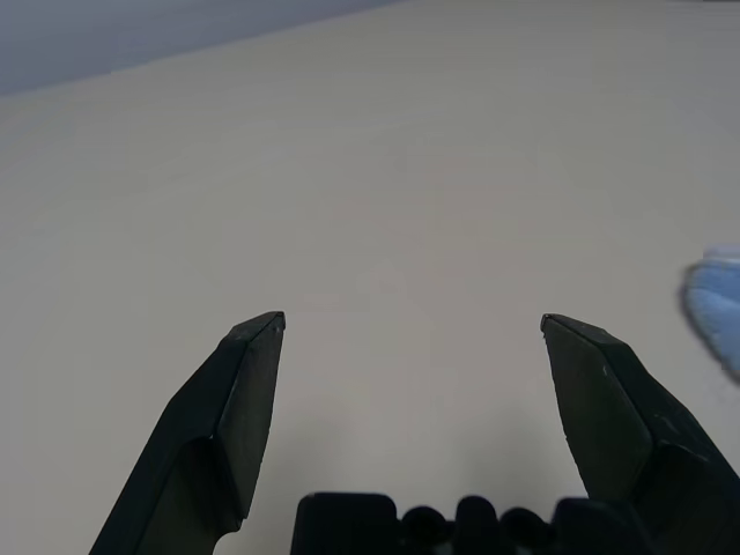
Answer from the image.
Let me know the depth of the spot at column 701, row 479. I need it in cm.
7 cm
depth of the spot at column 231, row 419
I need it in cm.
8 cm
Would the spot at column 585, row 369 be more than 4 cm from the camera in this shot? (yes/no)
yes
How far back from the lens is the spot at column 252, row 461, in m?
0.09 m
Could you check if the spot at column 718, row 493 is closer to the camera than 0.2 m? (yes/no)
yes
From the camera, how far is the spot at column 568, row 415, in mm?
104 mm
